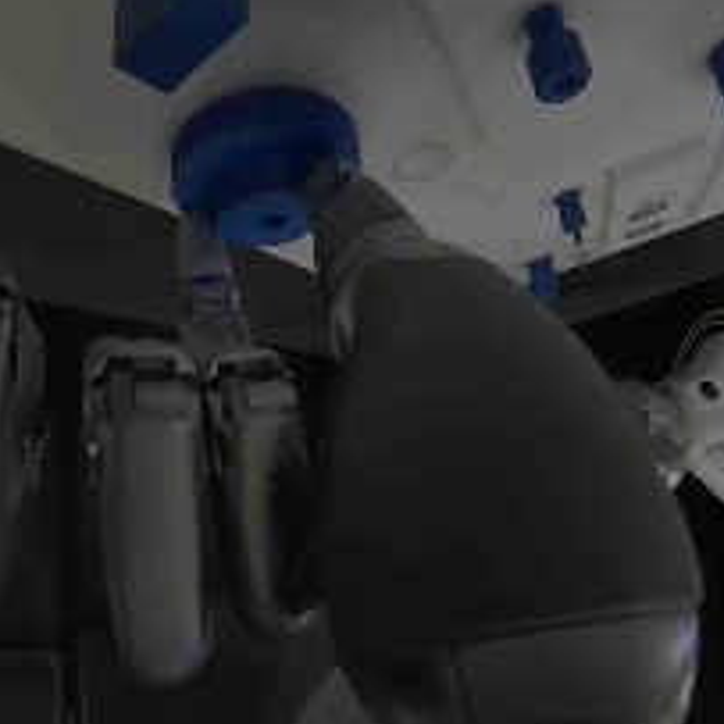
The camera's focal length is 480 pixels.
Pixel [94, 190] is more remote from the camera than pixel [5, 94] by 6.0 centimetres.
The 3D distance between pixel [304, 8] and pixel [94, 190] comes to 10.3 centimetres.
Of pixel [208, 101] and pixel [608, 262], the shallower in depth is pixel [208, 101].
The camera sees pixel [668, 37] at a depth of 10.3 centimetres.
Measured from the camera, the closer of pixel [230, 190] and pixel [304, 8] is pixel [304, 8].
